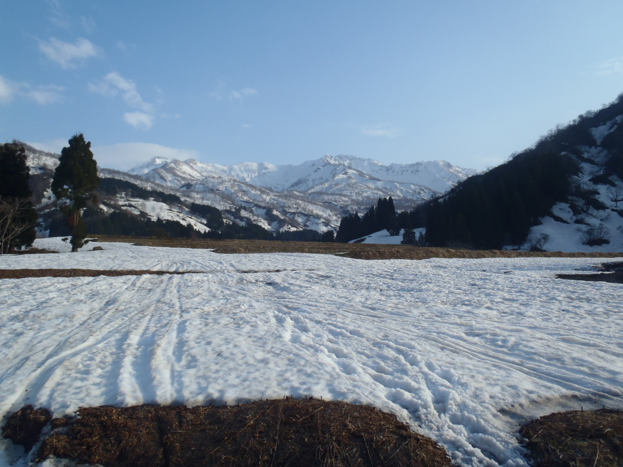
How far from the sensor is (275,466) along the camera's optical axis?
341 cm

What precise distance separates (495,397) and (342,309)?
5.45 metres

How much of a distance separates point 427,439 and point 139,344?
5543 millimetres

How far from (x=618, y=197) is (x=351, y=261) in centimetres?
8116

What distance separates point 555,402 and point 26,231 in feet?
139

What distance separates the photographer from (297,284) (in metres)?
14.3

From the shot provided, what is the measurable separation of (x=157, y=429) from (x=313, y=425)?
1.78 meters

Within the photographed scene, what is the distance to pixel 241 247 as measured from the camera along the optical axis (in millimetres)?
38906

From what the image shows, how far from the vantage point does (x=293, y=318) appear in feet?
29.1

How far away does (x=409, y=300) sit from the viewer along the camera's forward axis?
11227 mm

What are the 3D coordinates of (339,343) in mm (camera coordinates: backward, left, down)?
(-6898, -561, 2173)

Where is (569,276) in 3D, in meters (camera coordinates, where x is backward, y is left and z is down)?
(-16.58, -12.21, 2.04)

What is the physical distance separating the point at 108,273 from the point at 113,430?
16.1 metres

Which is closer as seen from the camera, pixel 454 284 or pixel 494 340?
pixel 494 340

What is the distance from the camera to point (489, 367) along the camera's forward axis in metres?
5.69

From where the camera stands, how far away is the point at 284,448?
11.8 ft

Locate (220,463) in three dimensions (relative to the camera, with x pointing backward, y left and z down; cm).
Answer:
(-345, 90, 226)

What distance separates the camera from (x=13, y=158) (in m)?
33.0

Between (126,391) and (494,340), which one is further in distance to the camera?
(494,340)

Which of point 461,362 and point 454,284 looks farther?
point 454,284

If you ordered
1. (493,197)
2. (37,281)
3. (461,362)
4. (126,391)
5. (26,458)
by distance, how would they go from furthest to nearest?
(493,197), (37,281), (461,362), (126,391), (26,458)

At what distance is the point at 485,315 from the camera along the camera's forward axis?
9062 millimetres

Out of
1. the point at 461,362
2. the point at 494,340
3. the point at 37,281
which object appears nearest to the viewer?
the point at 461,362
